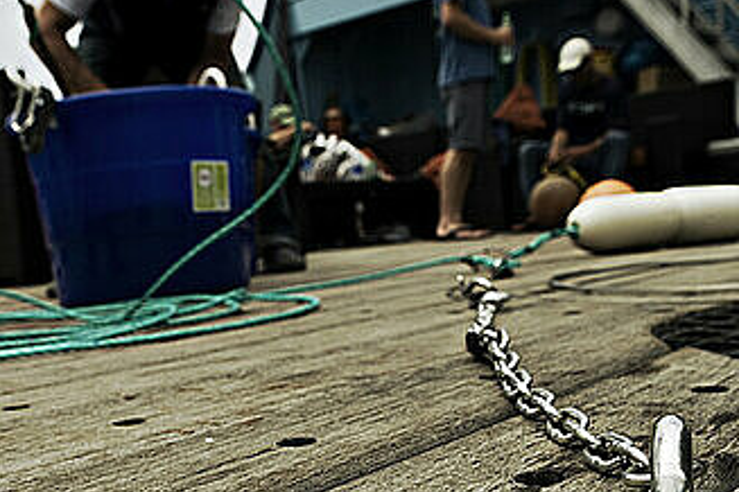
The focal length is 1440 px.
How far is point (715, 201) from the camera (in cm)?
318.7
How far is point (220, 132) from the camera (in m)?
2.97
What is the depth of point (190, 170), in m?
2.94
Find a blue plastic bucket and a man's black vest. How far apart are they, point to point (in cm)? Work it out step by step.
Blue plastic bucket: pixel (148, 190), depth ≈ 291.8 cm
Man's black vest: pixel (148, 1), depth ≈ 313.3 cm
Offset across the image ≈ 44.8 cm
Depth offset = 313.3 − 291.8 = 21.5 cm
Straight-line distance = √(offset across the image² + depth offset²) = √(44.8² + 21.5²) = 49.7 cm
